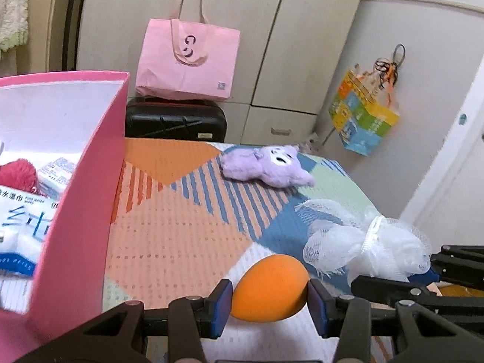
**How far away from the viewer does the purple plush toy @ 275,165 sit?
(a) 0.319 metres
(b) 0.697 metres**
(a) 0.319 metres

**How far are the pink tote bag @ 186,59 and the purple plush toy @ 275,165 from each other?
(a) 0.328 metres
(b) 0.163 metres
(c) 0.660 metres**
(c) 0.660 metres

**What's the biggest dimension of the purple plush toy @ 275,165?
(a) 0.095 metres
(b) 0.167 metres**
(a) 0.095 metres

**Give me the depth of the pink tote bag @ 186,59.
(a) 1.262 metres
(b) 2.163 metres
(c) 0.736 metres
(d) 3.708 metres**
(c) 0.736 metres

